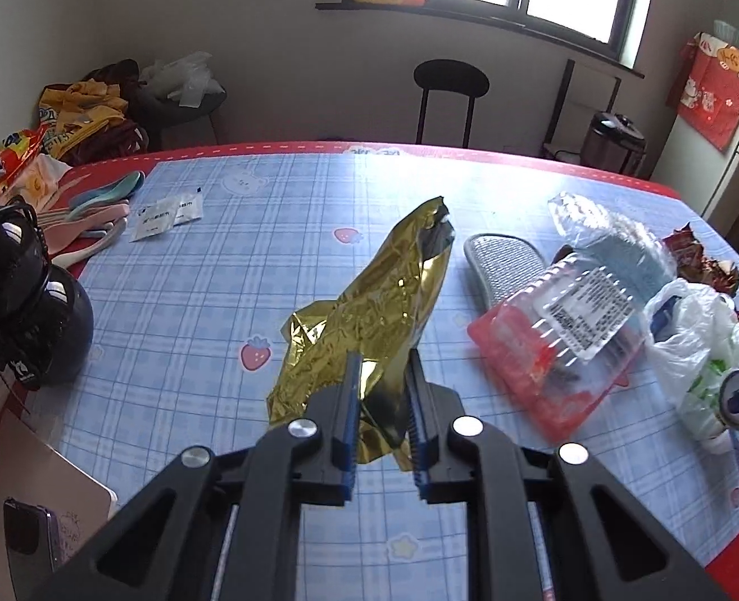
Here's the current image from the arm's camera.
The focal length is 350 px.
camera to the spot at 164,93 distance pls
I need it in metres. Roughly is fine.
approx. 0.70 m
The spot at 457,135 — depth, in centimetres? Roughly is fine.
approx. 128 cm
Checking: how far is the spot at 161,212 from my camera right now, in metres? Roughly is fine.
approx. 0.36 m
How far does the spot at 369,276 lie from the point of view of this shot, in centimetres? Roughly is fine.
approx. 15 cm
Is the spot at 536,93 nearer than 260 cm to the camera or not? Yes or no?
yes
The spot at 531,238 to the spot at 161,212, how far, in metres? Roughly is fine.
approx. 0.46 m
